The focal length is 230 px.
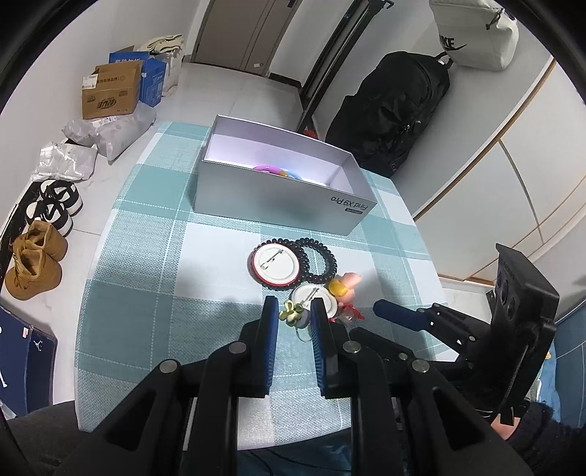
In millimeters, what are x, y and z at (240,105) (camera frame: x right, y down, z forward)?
(-349, -960, 1254)

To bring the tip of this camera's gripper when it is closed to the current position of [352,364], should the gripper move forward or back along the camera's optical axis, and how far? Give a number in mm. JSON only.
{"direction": "back", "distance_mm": 61}

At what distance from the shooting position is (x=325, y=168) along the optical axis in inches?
11.56

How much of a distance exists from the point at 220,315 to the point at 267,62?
2505mm

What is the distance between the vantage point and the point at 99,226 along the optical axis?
0.520 metres

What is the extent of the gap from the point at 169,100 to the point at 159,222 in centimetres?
139.4

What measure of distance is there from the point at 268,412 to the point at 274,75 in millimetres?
2597

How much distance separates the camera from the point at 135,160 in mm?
702

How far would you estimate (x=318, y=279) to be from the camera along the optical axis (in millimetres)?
212

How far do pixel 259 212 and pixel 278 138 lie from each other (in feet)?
0.335

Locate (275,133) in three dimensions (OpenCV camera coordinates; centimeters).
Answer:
(-1.9, -13.7, 24.0)

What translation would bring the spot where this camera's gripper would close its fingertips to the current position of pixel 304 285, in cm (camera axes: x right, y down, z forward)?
(1.1, -0.2, 7.4)

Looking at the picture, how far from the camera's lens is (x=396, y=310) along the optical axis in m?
0.194

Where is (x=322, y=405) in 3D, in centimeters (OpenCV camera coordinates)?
(2.4, 12.4, 14.9)

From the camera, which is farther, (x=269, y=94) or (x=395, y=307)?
(x=269, y=94)

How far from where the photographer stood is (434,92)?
0.358 meters

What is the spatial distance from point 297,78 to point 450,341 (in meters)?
2.579

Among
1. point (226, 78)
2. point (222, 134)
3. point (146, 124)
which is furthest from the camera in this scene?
point (226, 78)

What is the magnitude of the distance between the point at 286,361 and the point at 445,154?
21.82 inches

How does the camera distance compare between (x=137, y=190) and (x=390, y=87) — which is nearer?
(x=137, y=190)

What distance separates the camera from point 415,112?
1.295 feet

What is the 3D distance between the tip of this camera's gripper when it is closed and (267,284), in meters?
0.059

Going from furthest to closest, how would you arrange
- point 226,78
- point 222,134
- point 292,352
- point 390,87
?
point 226,78 → point 390,87 → point 222,134 → point 292,352

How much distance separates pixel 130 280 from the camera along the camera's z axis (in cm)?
14.4

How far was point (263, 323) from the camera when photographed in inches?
3.66

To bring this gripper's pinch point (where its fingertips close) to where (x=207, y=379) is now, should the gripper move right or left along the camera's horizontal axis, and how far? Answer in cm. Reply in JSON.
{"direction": "left", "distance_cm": 2.7}

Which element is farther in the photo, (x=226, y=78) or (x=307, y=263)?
(x=226, y=78)
